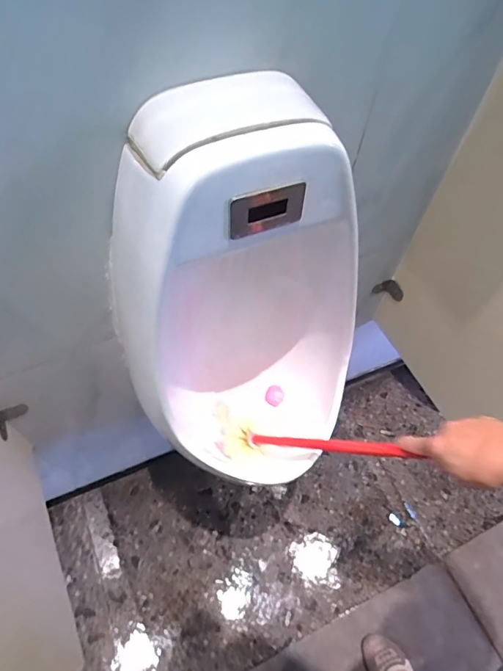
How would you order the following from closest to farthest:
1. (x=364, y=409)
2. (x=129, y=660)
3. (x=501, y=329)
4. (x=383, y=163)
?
(x=383, y=163) < (x=501, y=329) < (x=129, y=660) < (x=364, y=409)

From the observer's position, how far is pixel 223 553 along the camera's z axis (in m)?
1.106

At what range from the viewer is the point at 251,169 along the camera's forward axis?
38.8 centimetres

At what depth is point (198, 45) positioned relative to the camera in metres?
0.553

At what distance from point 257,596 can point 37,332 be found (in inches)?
32.39

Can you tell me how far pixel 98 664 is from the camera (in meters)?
0.985

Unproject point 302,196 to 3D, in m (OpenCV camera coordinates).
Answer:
(0.050, -0.136, 0.441)

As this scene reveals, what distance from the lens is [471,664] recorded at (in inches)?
39.94

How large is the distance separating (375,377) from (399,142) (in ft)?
2.696

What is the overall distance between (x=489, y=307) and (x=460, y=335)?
2.73 inches

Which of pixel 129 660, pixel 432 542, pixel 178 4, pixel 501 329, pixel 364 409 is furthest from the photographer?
pixel 364 409

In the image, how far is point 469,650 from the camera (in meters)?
1.022

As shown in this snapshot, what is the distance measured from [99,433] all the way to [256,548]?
0.494 metres

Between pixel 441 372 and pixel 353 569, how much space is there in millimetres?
553

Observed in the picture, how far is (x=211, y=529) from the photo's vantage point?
1.134 meters

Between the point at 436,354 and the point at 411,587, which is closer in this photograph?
the point at 436,354

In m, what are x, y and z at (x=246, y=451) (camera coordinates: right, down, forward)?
(-0.008, 0.185, 0.722)

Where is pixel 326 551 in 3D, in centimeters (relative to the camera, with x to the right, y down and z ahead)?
(18.6, 53.5, 111.5)

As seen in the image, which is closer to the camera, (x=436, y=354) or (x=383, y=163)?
(x=383, y=163)

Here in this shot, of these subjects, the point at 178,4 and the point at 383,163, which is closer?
the point at 178,4

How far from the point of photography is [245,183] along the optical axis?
1.304 feet

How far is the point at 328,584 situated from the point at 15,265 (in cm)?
99.0

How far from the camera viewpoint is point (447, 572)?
1.102 metres
